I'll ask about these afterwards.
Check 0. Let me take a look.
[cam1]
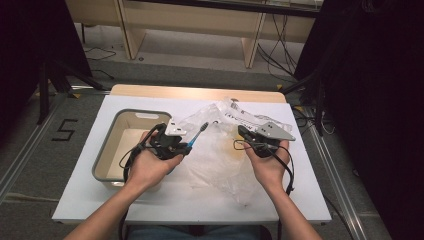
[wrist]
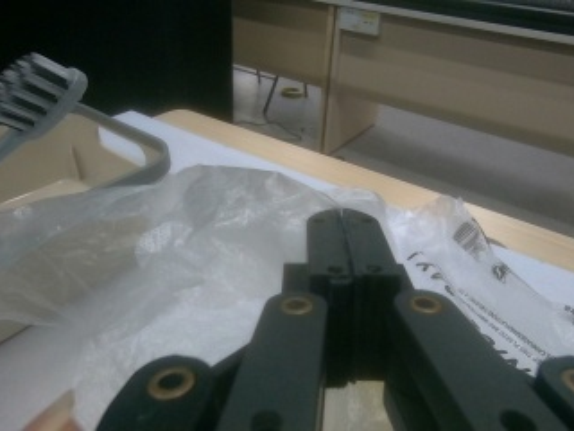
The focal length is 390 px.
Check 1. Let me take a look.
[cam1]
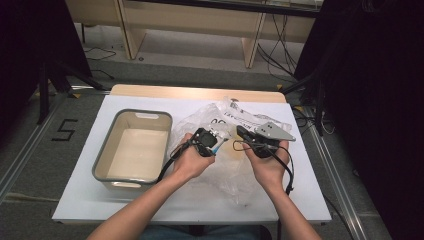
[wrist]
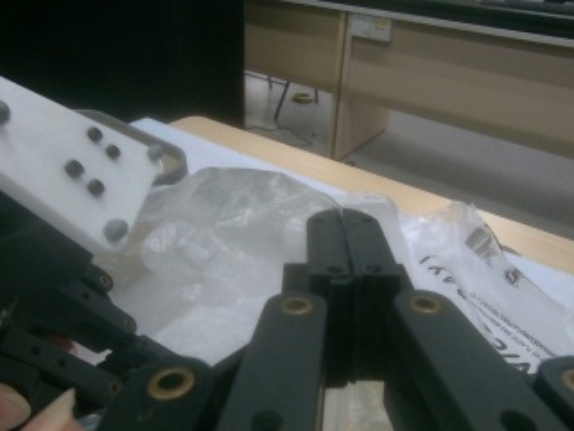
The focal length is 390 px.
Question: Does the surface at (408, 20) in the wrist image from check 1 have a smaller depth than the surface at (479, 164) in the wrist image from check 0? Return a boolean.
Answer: True

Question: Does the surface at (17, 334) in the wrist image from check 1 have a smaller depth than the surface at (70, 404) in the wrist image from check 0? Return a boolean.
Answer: True

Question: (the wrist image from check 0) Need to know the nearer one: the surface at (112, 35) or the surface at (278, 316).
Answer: surface at (278, 316)

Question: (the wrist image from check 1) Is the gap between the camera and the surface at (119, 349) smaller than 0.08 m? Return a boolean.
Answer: False

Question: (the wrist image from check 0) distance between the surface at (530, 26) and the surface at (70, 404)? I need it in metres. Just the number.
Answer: 1.525

